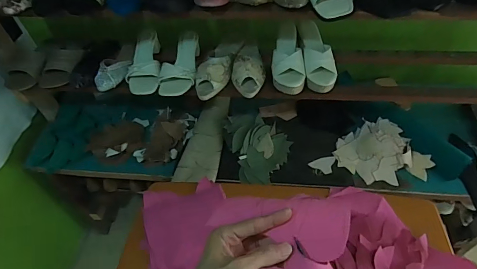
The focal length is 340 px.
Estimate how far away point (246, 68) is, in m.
0.902
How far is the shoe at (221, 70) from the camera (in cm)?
93.8
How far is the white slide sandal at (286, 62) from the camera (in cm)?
90.8
